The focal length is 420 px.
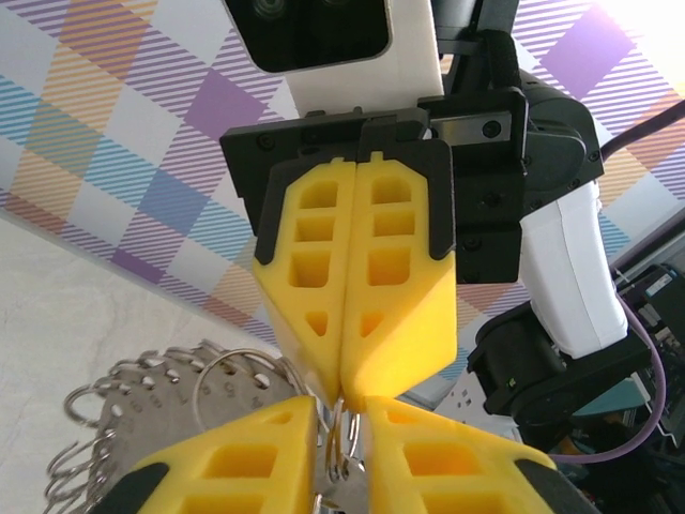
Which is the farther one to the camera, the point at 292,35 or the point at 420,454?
the point at 292,35

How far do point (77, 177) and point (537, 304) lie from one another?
0.67 m

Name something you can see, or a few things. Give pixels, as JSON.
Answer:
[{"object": "keyring", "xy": [128, 402]}]

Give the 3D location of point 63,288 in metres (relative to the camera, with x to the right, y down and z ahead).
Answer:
(-0.383, 0.042, 0.584)

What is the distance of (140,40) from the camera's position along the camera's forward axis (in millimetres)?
544

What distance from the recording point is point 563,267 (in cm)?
29.9

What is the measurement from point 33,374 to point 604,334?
1.944 ft

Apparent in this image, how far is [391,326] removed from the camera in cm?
9.0

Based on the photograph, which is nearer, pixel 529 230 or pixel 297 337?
pixel 297 337

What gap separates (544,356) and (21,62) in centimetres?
72.4

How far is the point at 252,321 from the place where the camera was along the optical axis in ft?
2.65

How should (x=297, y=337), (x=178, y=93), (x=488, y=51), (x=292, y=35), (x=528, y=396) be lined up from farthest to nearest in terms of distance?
(x=178, y=93), (x=528, y=396), (x=488, y=51), (x=292, y=35), (x=297, y=337)

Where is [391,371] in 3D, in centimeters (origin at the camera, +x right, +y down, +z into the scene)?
(1.2, 2.5, 9.3)

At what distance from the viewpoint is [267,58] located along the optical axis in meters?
0.12

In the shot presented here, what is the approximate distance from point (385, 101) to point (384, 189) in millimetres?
47

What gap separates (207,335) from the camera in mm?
687

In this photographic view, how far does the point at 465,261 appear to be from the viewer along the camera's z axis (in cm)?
15.8

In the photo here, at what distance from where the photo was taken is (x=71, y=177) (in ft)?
2.12
